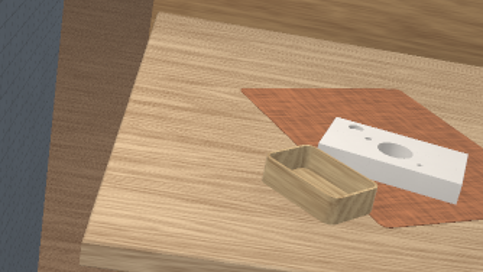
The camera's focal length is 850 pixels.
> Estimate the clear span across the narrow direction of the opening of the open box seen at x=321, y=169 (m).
0.070 metres
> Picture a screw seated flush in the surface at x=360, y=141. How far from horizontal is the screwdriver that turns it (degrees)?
89°
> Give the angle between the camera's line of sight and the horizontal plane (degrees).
23°
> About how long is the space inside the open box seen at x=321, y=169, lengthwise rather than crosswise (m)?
0.109 metres
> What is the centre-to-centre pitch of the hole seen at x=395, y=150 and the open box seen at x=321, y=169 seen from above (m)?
0.145 metres
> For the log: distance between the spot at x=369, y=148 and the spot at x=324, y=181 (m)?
0.088 metres
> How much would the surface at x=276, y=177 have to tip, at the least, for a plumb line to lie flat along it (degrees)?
0°
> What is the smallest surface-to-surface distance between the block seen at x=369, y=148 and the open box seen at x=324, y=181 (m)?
0.026 metres
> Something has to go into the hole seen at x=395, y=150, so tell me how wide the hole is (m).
0.046 metres
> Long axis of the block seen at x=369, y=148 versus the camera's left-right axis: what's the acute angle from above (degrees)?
18°
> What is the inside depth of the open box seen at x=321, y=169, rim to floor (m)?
0.029 metres
